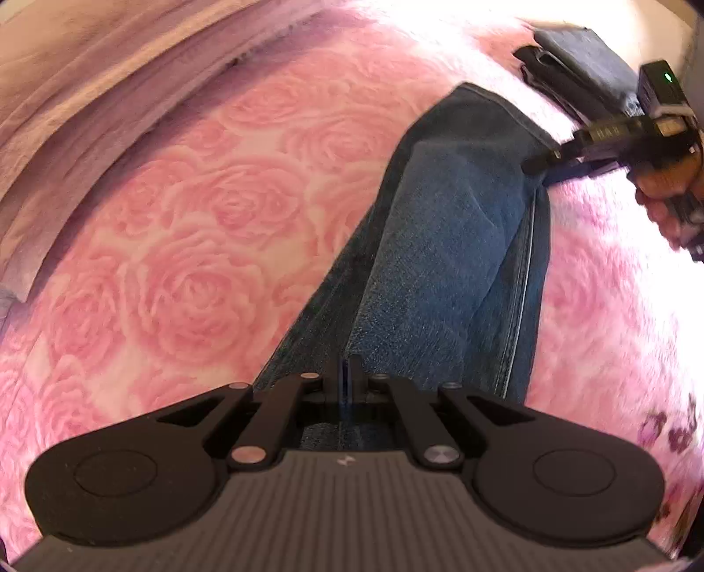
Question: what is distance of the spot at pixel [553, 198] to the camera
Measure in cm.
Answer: 30.4 cm.

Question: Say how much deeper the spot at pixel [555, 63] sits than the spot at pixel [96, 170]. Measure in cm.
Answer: 10.1 cm.

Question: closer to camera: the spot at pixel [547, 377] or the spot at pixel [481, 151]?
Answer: The spot at pixel [547, 377].

